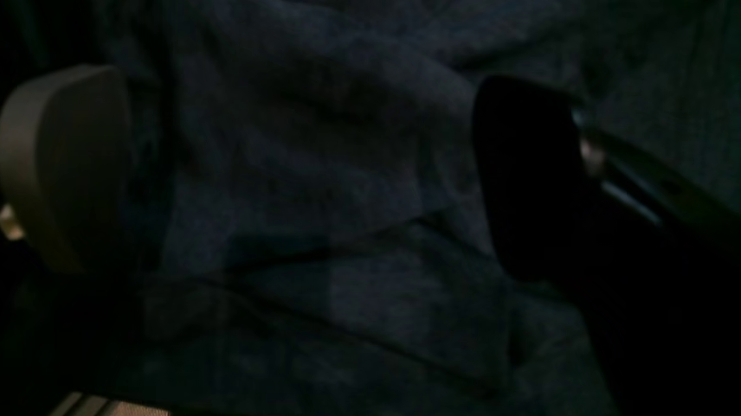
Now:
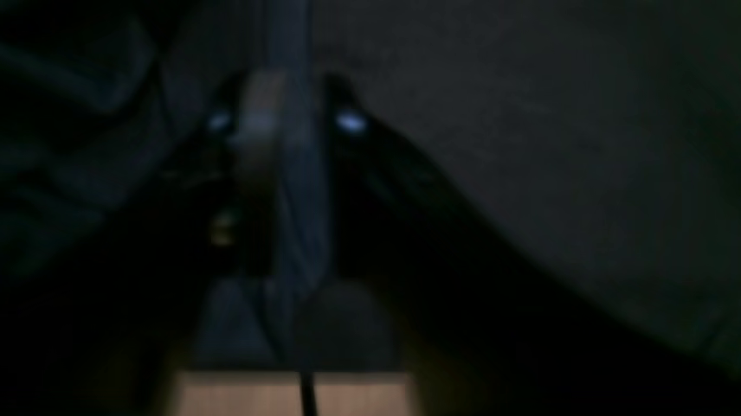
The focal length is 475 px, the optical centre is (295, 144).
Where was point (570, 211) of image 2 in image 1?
out of view
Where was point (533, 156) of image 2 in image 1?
out of view
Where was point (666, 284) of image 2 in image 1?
out of view
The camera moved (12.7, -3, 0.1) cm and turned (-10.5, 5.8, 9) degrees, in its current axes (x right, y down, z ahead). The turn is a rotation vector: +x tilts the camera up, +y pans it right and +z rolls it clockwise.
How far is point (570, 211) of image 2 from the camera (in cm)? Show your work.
Match in image 1: out of view, so can't triangulate
Estimated depth: about 19.9 cm
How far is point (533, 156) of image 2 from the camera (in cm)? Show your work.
Match in image 1: out of view, so can't triangulate
Estimated depth: about 19.2 cm
